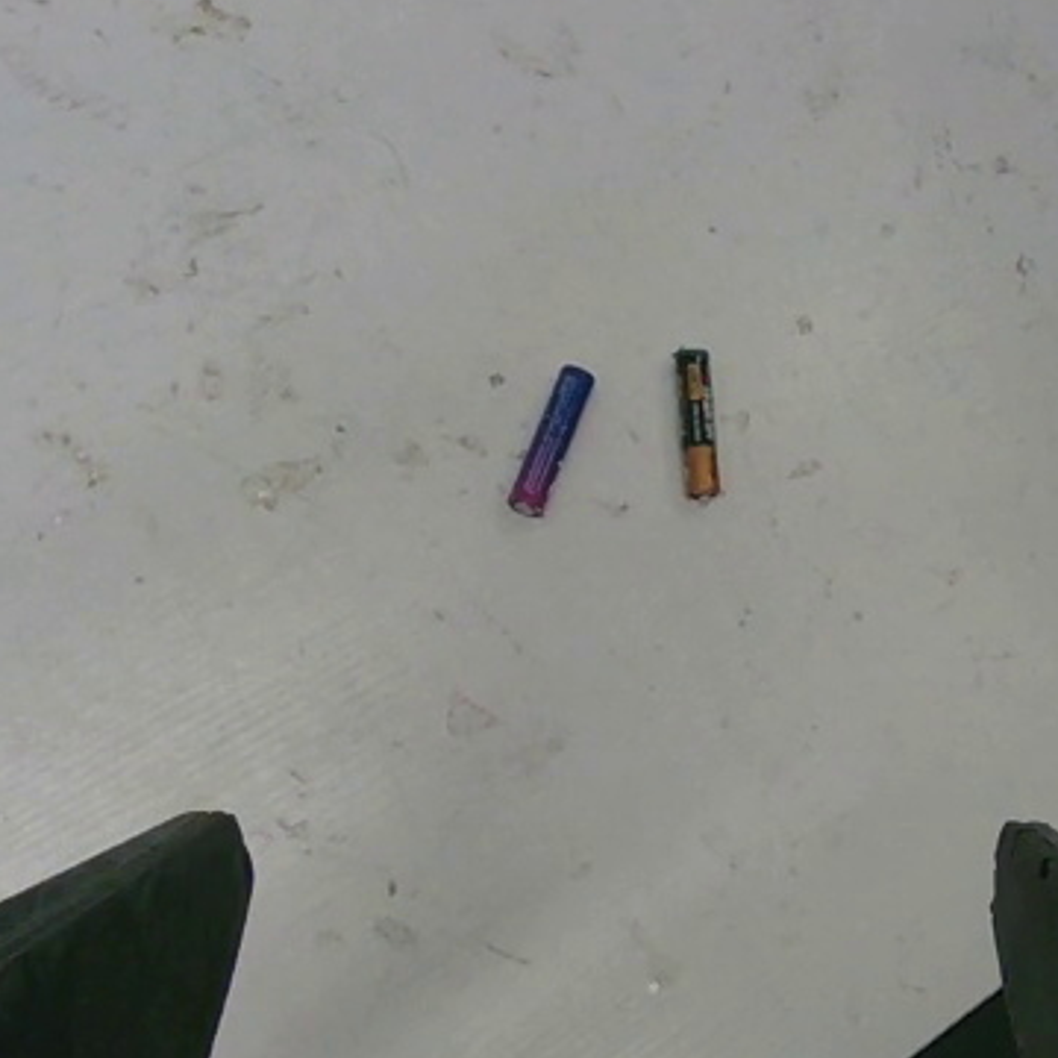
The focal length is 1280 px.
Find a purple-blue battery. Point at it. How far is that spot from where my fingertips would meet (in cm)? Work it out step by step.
Where the fingertips would meet: pixel (616, 842), depth ≈ 14.9 cm
Purple-blue battery: pixel (577, 386), depth ≈ 35.1 cm
Forward = object depth − fingertip depth = 35.1 − 14.9 = 20.2 cm
Right of the fingertips ≈ -1.8 cm
Down from the fingertips ≈ -10.3 cm
Total distance = √(forward² + right² + down²) = √(20.2² + (-1.8)² + (-10.3)²) = 22.7 cm
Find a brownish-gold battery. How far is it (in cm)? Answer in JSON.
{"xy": [697, 404], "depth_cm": 35.9}
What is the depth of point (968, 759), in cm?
37.2
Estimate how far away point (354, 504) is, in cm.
34.2
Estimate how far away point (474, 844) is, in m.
0.34
